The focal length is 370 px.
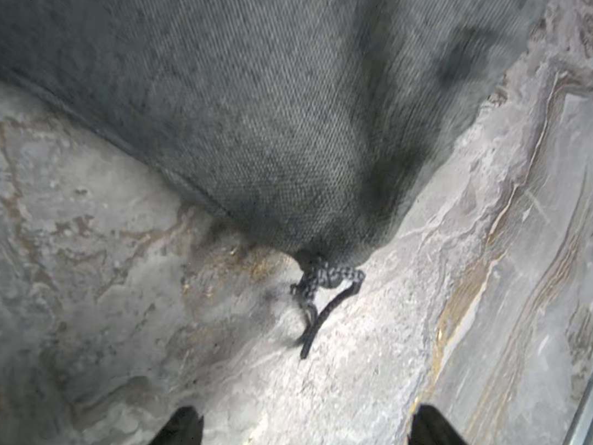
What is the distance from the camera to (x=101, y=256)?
0.137 meters

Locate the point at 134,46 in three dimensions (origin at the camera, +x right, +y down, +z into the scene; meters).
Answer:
(-0.044, -0.045, 0.103)

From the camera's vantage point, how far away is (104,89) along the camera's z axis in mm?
109

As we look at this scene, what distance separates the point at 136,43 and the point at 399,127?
75 millimetres

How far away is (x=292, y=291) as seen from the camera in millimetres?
159

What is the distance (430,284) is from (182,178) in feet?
0.425

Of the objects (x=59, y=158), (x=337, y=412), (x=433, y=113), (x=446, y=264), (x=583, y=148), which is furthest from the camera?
(x=583, y=148)

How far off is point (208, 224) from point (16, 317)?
6.9cm

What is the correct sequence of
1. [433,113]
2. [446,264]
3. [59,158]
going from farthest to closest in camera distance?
[446,264]
[59,158]
[433,113]

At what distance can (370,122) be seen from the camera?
0.103 m

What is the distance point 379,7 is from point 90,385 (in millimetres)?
147

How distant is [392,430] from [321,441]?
0.036 m

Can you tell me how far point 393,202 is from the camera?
0.342 feet

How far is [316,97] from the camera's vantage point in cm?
10.4

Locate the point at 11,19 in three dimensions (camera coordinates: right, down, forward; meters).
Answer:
(-0.080, -0.054, 0.107)

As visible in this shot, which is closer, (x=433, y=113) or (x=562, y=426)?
(x=433, y=113)

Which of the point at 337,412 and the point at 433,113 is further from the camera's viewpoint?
the point at 337,412

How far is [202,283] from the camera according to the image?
147 mm

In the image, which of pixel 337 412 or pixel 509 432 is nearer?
pixel 337 412

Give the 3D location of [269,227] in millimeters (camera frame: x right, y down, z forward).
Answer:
(-8, 1, 116)

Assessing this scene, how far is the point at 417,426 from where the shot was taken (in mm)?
91

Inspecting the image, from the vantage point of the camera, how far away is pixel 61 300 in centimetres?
13.1

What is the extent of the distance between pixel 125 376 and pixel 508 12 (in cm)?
16.7
